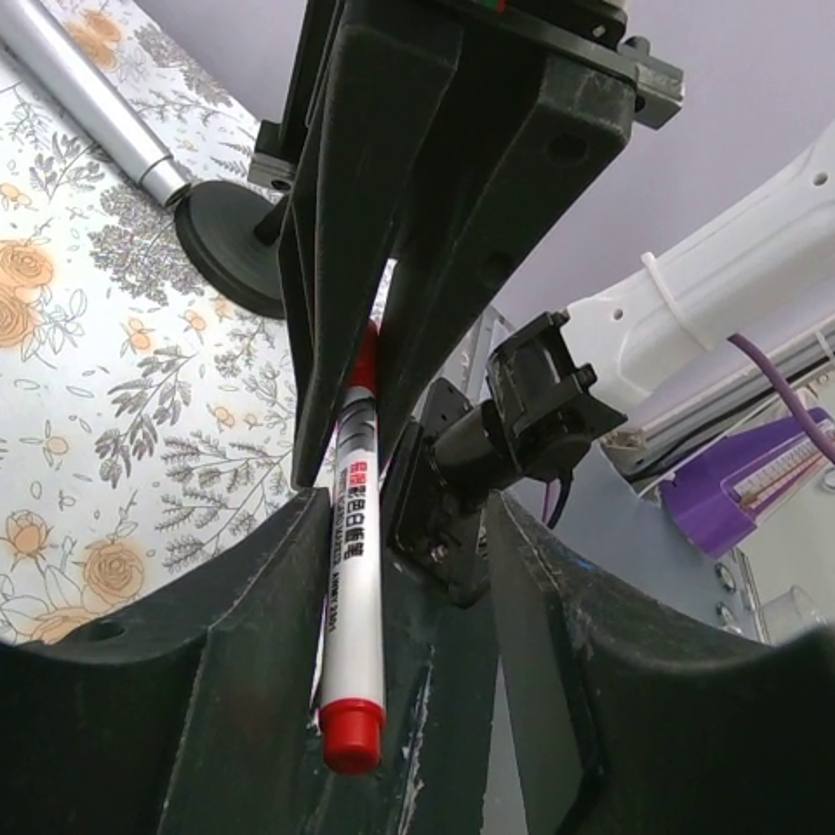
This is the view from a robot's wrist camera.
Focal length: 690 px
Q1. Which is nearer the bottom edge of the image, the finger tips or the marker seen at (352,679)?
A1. the marker seen at (352,679)

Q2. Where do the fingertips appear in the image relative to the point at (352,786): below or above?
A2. above

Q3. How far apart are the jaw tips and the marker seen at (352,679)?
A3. 1.9 inches

